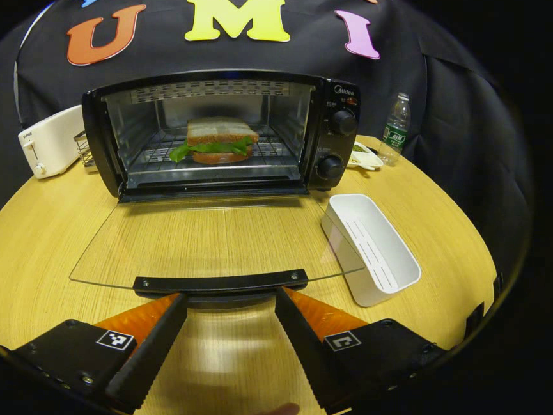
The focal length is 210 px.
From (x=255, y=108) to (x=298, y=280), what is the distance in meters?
0.37

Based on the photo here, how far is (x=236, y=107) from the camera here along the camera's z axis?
0.36m

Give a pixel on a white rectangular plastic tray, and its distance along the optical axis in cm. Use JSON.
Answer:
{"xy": [371, 247], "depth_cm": 23.5}

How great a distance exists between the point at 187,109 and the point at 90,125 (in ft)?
0.77

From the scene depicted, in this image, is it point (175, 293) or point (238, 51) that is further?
point (238, 51)

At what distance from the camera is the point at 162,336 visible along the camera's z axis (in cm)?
7.6

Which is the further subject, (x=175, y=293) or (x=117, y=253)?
(x=117, y=253)

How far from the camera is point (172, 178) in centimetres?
23.8

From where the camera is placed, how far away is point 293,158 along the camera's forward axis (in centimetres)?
28.5

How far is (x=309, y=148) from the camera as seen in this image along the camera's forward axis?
0.806ft

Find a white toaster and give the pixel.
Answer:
(51, 140)

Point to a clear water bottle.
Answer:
(395, 129)

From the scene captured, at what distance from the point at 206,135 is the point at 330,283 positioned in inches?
9.74

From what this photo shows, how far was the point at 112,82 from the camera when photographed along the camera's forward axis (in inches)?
13.56

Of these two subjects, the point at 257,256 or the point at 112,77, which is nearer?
the point at 257,256

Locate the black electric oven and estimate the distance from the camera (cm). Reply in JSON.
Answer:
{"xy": [218, 133], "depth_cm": 24.0}

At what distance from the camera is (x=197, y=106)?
1.115 ft

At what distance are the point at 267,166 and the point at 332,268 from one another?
0.547 ft

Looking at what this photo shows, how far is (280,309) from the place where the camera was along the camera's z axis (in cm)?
13.2

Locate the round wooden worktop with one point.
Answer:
(33,239)

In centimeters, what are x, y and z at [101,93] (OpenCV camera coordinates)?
(-17.5, -14.1, 12.1)

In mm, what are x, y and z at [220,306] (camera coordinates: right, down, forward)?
(-42, 93, 144)

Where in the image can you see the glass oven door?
[212, 239]
